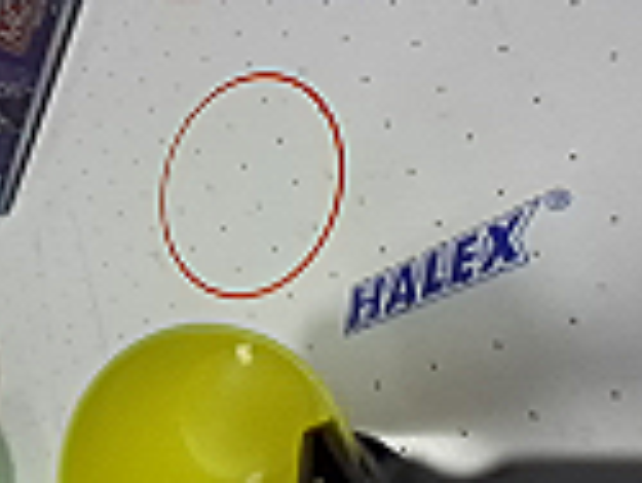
> In this photo, does the spot at pixel [223, 197] lie less than 50 cm from the point the shot was taken from? (yes/no)
Yes.
> In this photo, does the spot at pixel [187, 454] lie less than 40 cm from the point the shot was taken from? (yes/no)
Yes.
> In this photo, does the spot at pixel [449, 141] lie less than 30 cm from the point the shot was taken from? (yes/no)
Yes.
> In this photo, does the spot at pixel [100, 244] lie less than 20 cm from the point the shot was taken from? (yes/no)
No.
> In this photo, does the spot at pixel [202, 141] lie less than 60 cm from the point the shot was taken from? (yes/no)
Yes.
> In this photo, does the spot at pixel [500, 74] lie less than 30 cm from the point the shot was taken from? (yes/no)
Yes.
> Tell me the distance from the viewpoint to the spot at pixel [238, 408].
17.5 cm.
